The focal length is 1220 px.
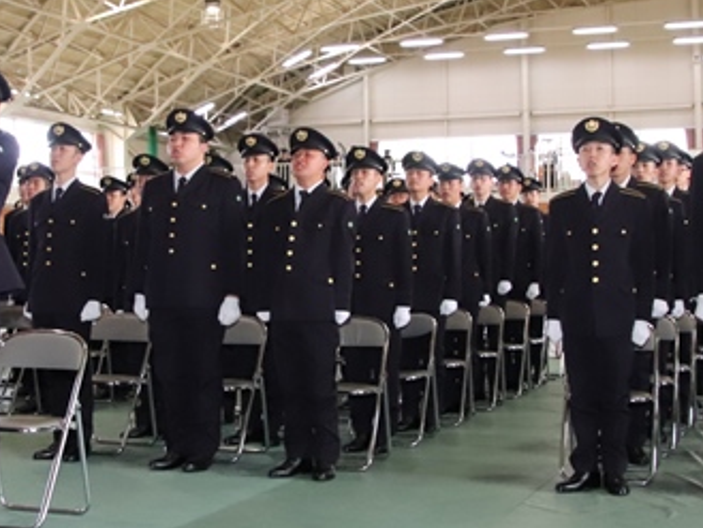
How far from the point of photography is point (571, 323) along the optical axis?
6.23 meters

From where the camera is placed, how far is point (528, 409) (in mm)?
10008

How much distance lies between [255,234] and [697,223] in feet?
8.26

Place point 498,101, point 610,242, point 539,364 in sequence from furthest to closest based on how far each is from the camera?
1. point 498,101
2. point 539,364
3. point 610,242

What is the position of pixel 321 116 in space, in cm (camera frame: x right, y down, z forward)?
(-98, -481, 3944)

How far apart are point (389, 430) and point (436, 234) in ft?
4.94

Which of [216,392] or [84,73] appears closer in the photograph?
[216,392]

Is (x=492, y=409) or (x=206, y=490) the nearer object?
(x=206, y=490)

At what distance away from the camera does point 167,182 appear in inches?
274

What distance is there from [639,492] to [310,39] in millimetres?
29659

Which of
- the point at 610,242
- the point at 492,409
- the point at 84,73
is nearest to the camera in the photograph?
the point at 610,242

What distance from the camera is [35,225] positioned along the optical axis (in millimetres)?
8434

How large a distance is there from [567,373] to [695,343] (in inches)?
105

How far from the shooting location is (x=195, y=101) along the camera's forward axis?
36.7 meters

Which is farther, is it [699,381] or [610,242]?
[699,381]

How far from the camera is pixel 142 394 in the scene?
8484 mm

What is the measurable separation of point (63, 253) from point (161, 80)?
27.3 meters

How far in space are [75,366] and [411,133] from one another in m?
33.3

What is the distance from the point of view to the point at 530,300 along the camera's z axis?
11024mm

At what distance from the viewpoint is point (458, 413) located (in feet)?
31.5

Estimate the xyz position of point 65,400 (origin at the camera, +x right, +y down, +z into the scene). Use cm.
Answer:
(-201, 95, 857)

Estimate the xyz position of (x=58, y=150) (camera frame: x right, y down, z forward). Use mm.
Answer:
(-1955, -756, 8032)

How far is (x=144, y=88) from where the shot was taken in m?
34.3
